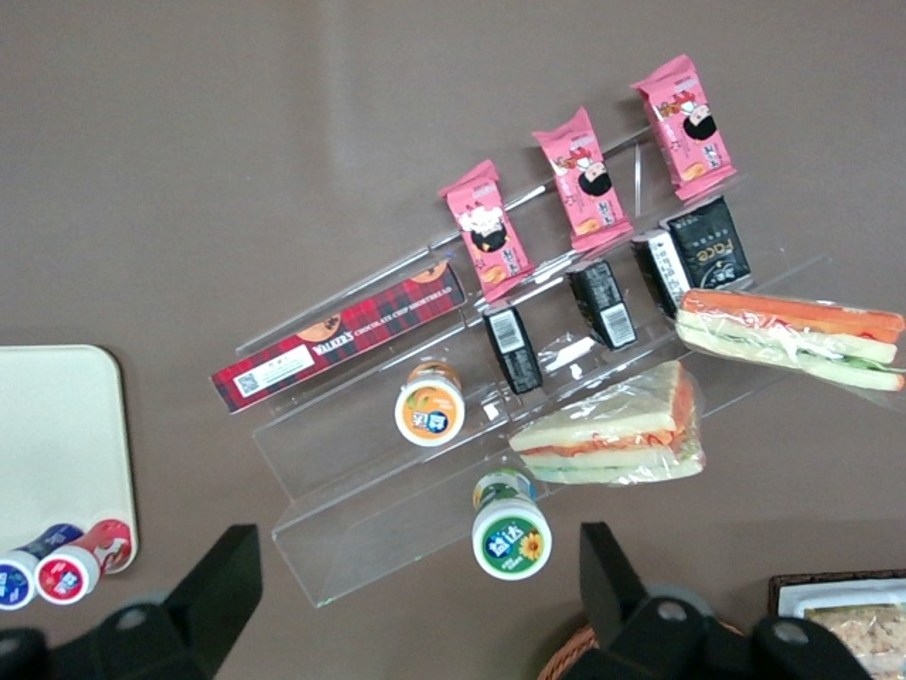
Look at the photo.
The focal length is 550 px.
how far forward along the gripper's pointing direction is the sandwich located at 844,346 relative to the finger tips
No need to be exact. 21 cm
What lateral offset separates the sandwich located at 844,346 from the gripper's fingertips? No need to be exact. right: 26 cm
